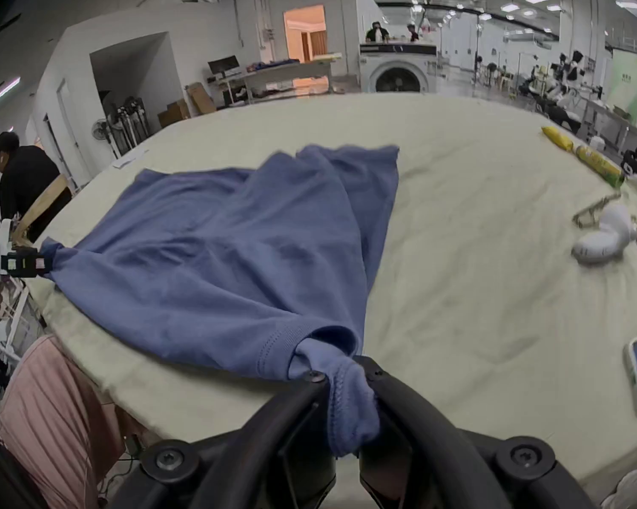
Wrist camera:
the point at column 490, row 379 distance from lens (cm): 12.4
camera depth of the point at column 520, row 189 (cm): 26.3
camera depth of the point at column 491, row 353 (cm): 13.7
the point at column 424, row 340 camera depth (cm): 15.9
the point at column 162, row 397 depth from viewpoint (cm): 16.1
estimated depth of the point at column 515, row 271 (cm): 17.8
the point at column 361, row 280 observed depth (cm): 19.4
